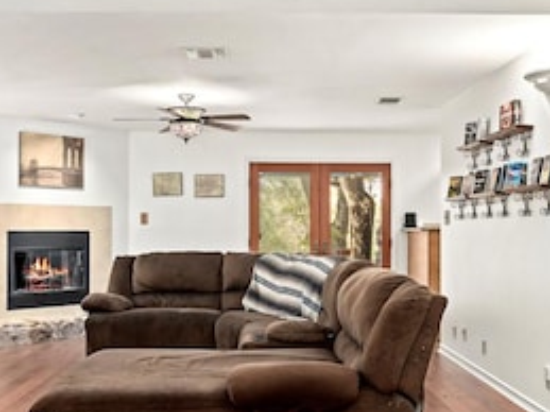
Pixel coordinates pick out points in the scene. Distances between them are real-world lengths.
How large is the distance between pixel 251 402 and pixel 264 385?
3.5 inches

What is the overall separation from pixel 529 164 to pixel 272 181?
487 centimetres

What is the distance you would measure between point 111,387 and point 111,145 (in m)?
6.05

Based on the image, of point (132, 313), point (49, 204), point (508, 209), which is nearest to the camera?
point (508, 209)

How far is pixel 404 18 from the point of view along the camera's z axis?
167 inches

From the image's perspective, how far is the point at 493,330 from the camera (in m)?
5.56

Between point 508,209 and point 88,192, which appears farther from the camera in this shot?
point 88,192

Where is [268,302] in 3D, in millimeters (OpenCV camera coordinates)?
(-49, 762, 6218)

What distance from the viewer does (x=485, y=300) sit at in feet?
18.9

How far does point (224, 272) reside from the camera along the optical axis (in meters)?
6.80

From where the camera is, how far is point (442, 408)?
192 inches

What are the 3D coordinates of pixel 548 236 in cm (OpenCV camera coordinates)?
(158, 18, 455)

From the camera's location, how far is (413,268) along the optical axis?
8.40 metres

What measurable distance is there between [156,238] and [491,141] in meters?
4.84

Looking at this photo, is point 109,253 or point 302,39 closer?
point 302,39

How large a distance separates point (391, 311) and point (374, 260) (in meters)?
6.14

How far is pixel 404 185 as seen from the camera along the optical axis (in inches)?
368

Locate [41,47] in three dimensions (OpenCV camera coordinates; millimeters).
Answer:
(-1471, -995, 5035)

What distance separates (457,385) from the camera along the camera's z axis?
18.3 feet

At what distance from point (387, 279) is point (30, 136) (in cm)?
570

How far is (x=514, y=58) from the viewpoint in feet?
16.9

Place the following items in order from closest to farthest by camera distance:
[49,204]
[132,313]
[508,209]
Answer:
[508,209]
[132,313]
[49,204]

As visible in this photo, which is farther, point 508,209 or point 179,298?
point 179,298
